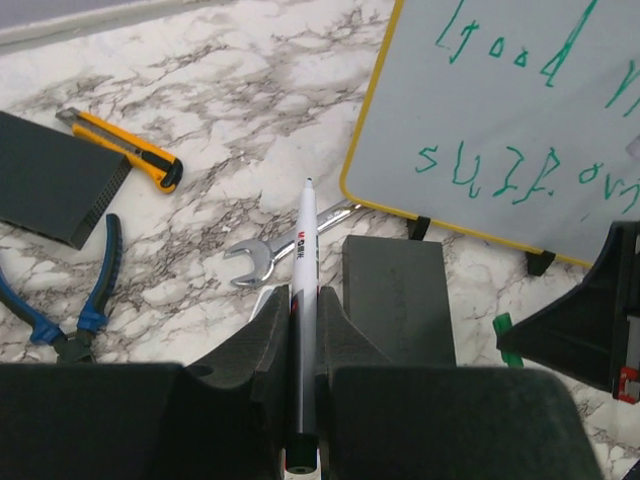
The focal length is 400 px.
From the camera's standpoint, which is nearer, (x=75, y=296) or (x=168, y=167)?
(x=75, y=296)

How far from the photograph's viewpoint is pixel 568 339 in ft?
0.82

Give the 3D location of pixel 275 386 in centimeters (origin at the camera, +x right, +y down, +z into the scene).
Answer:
(-0.8, 2.6, 6.9)

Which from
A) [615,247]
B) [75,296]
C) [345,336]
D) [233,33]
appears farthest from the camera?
[233,33]

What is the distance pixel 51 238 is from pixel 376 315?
0.30 m

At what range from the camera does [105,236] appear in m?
0.38

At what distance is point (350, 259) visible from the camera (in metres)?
0.38

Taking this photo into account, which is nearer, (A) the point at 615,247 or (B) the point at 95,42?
(A) the point at 615,247

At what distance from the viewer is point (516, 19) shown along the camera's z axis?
0.29m

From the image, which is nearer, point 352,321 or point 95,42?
point 352,321

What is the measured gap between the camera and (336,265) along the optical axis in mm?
404

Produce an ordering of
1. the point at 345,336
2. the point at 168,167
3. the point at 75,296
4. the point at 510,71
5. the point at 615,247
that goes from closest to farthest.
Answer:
the point at 345,336 → the point at 615,247 → the point at 510,71 → the point at 75,296 → the point at 168,167

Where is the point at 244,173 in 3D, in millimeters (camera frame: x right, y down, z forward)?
(-81, -72, 431)

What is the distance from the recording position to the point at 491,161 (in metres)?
0.36

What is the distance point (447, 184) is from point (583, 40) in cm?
15.3

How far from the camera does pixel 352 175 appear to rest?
1.297 ft

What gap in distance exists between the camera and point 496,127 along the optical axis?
343 mm

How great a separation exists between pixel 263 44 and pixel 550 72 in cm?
35.2

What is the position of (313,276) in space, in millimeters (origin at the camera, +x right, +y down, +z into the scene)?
(-2, 14, 150)

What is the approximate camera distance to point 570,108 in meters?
0.32

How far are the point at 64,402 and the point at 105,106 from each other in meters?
0.49

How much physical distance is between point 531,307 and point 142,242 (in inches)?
15.95

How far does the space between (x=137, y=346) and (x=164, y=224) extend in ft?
0.39
